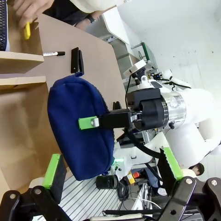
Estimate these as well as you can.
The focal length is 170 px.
The yellow utility knife at (27, 31) lies at a distance from the black marker pen at (53, 54) of about 0.173 metres.
The depth of the yellow utility knife at (27, 31) is 0.383 metres.
The camera sees point (136, 107) at a depth of 0.348 metres.
The black marker pen at (53, 54) appears at a camera distance of 0.554 metres.
Straight-line distance, point (61, 60) to point (198, 41): 3.521 metres.
Looking at point (150, 96) and point (72, 82), the camera sits closer to point (72, 82).
Between point (136, 107) and point (150, 96), the distance is 0.040 metres.
